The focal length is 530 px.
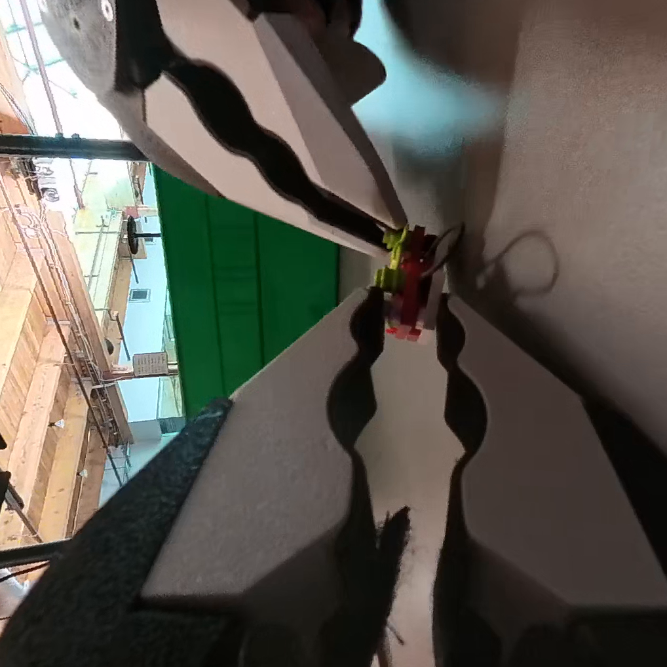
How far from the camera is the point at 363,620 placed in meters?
0.225

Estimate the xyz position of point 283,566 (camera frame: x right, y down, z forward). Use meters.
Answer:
(-0.005, 0.030, 0.068)

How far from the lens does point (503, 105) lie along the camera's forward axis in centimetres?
12.5

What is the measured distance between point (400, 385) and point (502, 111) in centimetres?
12.5

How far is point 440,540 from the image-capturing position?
0.183 m

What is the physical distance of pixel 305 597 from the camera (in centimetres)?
6.8

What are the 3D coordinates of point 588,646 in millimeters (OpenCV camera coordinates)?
(30, 36, 56)

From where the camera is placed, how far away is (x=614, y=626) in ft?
0.184

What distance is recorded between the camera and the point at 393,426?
0.238 metres

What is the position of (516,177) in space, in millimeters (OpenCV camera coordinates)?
(44, -37, 120)

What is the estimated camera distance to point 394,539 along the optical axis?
9.52 inches

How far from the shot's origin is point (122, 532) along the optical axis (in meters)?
0.075

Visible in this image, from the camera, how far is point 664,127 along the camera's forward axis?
0.247ft
